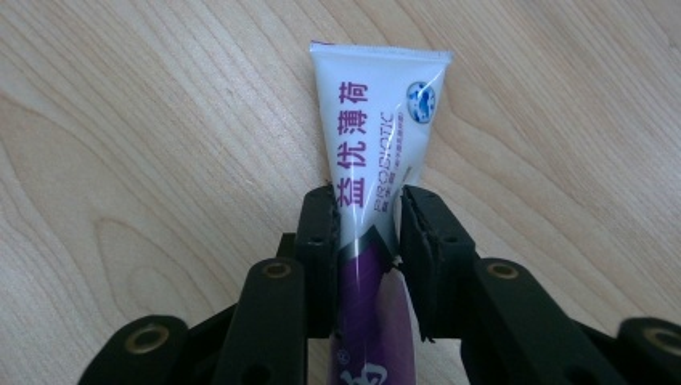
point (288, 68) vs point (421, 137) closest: point (421, 137)
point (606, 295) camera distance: 5.0 inches
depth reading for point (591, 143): 5.3 inches
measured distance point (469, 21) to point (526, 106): 1.6 inches
